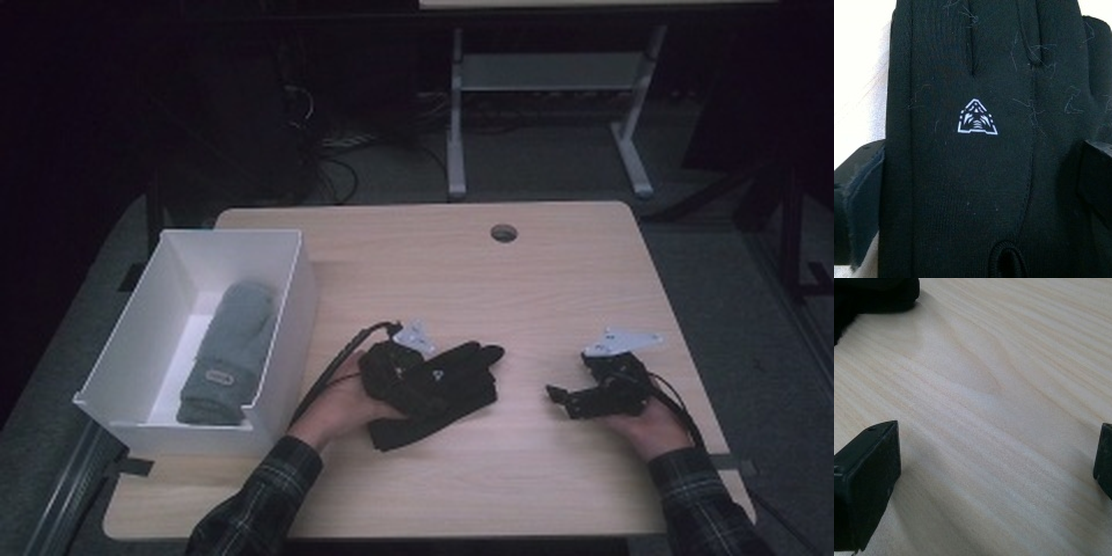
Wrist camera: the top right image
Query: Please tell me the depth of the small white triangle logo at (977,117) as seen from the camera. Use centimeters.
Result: 9.1 cm
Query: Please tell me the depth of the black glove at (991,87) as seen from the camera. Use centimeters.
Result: 9.5 cm
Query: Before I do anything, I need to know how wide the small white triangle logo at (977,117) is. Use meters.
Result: 0.012 m
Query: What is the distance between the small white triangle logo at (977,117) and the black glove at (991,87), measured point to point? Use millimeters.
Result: 13 mm
